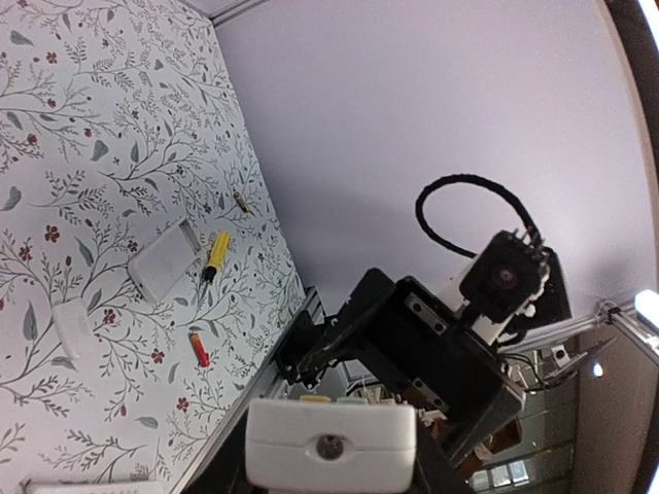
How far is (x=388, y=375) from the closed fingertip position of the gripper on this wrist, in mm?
144

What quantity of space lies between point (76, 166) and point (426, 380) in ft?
1.21

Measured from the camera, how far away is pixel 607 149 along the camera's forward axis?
63.1 cm

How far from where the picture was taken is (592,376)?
3.30m

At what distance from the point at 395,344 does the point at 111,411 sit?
257 millimetres

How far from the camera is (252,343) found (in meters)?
0.53

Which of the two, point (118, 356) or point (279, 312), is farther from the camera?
point (279, 312)

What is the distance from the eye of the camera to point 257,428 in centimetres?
6.6

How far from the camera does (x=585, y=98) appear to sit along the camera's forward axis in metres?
0.62

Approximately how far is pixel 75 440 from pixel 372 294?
0.27 metres

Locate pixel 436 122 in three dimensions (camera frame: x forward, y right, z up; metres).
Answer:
(0.713, 0.238, 0.262)

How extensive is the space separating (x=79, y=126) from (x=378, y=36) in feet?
2.11

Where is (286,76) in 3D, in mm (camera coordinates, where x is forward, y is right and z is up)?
(756, -94, 388)

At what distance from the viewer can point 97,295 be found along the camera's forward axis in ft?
0.93

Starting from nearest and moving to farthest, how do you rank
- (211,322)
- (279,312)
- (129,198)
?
(129,198)
(211,322)
(279,312)

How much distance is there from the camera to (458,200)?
2.427 feet

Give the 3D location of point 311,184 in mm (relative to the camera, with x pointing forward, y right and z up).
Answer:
(797, -36, 133)

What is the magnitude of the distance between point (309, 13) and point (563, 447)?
539.8 cm

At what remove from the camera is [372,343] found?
233mm

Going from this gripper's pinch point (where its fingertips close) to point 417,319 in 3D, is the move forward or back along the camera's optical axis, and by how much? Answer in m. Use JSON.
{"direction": "forward", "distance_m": 0.129}

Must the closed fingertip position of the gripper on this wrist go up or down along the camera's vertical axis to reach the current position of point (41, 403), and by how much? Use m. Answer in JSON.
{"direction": "down", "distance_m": 0.073}

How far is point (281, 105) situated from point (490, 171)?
0.50 meters

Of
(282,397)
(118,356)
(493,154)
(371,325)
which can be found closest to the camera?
(371,325)

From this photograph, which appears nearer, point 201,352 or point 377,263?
point 201,352

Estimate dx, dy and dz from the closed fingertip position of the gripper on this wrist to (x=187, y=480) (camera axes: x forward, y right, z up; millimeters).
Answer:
(-38, -28, 4)

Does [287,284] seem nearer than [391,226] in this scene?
Yes

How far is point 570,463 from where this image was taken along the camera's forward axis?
3.45 m
